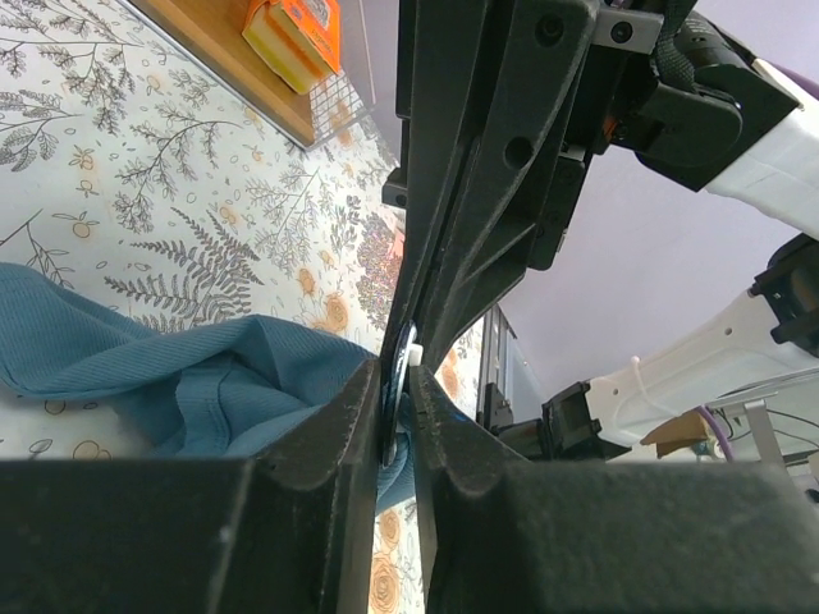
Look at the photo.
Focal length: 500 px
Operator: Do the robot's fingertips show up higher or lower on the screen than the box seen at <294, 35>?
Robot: Lower.
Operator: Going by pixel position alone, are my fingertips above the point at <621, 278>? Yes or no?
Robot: No.
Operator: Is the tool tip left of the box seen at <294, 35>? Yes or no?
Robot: No.
